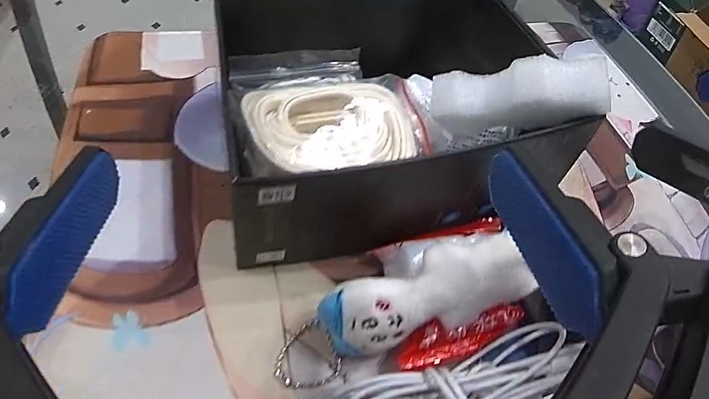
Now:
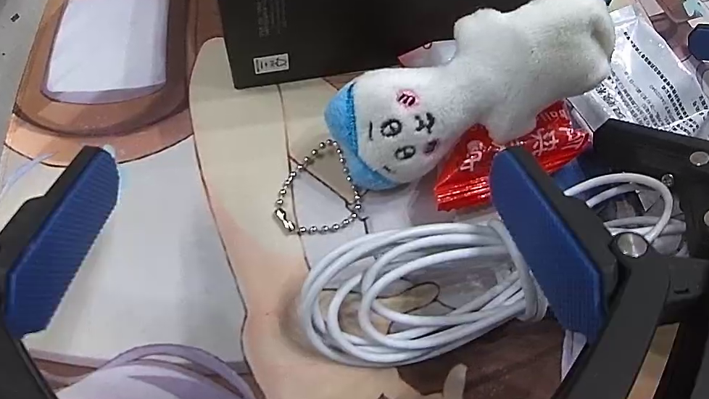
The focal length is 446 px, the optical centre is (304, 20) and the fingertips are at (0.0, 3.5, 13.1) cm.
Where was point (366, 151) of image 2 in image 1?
[349, 336]
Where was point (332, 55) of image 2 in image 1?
[320, 248]
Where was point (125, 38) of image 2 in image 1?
[135, 210]
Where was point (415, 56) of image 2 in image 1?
[388, 252]
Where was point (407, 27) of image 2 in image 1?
[383, 227]
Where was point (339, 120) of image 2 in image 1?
[329, 315]
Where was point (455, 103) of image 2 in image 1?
[419, 309]
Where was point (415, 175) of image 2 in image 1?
[385, 348]
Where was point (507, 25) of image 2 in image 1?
[463, 259]
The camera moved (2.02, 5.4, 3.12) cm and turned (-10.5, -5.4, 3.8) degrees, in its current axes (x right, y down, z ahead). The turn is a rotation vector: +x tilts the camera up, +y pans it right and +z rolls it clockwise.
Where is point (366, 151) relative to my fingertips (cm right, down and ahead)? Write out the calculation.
In image 1: (349, 336)
Lens distortion: too large to triangulate
Depth ≈ 12.5 cm
Right of the camera = (x - centre x) × depth / focal length = (366 - 304) × 12.5 / 446 = 1.7 cm
Down from the camera = (y - centre y) × depth / focal length = (151 - 20) × 12.5 / 446 = 3.7 cm
From the fingertips = (right, down, depth) - fingertips = (1.7, 3.7, 12.5) - (0.0, 3.5, 13.1) = (1.7, 0.2, -0.6) cm
Between the fingers? yes
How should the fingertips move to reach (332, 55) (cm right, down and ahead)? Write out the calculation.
In image 1: (320, 248)
Lens distortion: too large to triangulate
Depth ≈ 16.3 cm
Right of the camera = (x - centre x) × depth / focal length = (332 - 304) × 16.3 / 446 = 1.0 cm
Down from the camera = (y - centre y) × depth / focal length = (55 - 20) × 16.3 / 446 = 1.3 cm
From the fingertips = (right, down, depth) - fingertips = (1.0, 1.3, 16.3) - (0.0, 3.5, 13.1) = (1.0, -2.2, 3.2) cm
Between the fingers? no
